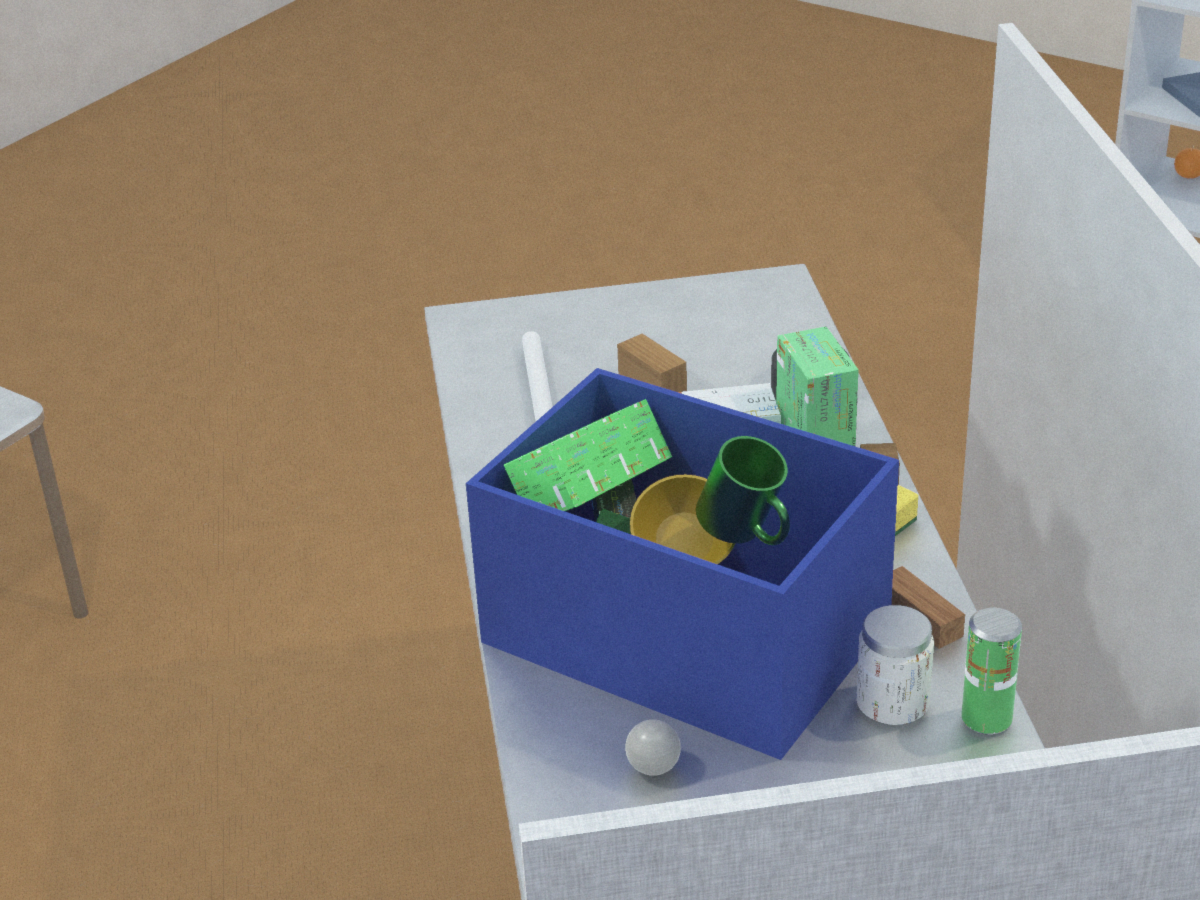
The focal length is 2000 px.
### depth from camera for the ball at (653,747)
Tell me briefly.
Approximately 6.6 feet.

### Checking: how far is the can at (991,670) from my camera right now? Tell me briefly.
Looks like 6.7 feet.

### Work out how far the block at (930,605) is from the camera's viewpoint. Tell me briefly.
About 7.2 feet from the camera.

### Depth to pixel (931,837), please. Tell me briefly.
About 5.3 feet.

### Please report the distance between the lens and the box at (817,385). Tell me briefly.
7.8 feet, roughly.

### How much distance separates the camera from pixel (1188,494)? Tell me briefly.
7.5 feet from the camera.

